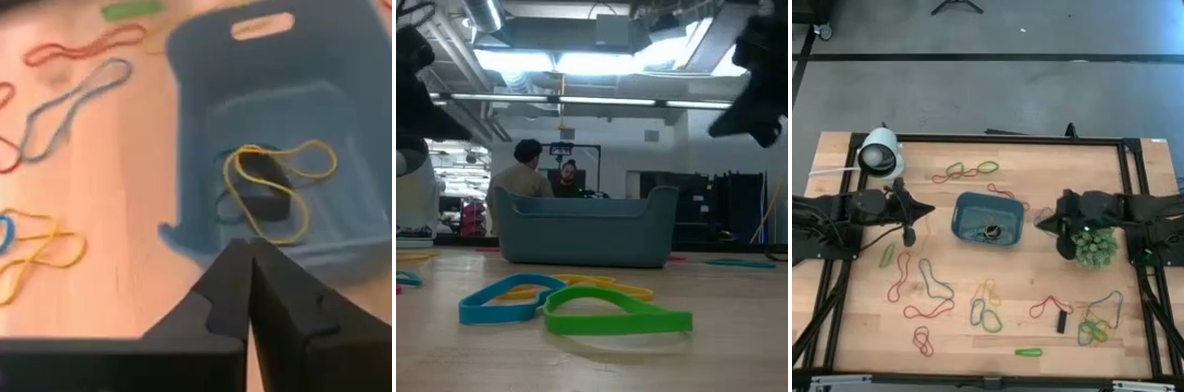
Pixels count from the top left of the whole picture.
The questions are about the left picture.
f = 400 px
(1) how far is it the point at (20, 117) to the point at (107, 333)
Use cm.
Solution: Around 26.2 cm, point to point.
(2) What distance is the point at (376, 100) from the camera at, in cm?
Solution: About 26.4 cm.
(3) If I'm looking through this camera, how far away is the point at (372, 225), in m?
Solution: 0.250 m.
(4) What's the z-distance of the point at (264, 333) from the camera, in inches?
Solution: Roughly 3.4 in.
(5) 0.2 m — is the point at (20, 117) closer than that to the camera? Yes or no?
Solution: No
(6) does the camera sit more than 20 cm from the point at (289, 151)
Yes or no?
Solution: Yes
